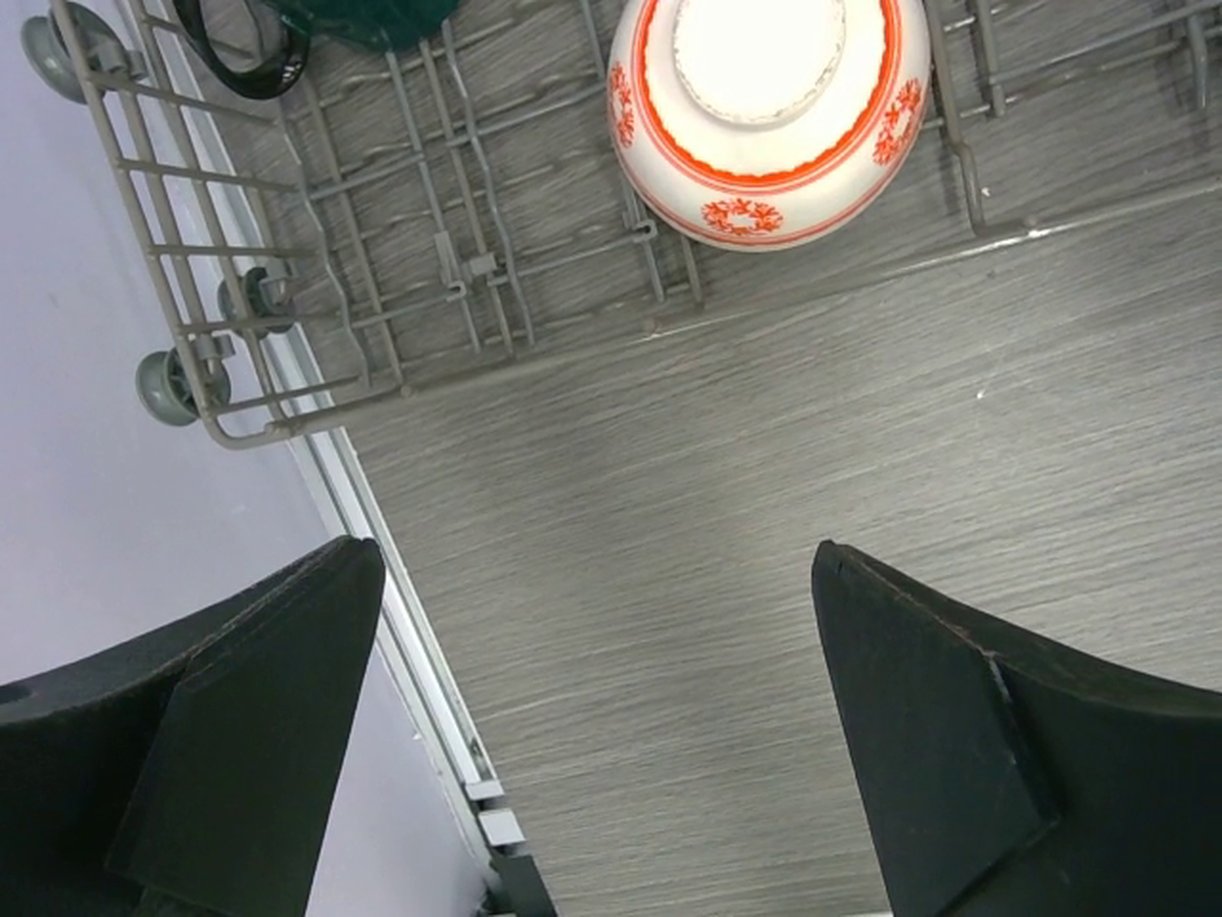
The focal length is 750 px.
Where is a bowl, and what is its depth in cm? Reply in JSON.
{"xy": [766, 115], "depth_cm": 21.8}
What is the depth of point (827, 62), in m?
0.212
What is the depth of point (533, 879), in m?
0.410
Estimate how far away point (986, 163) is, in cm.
26.2
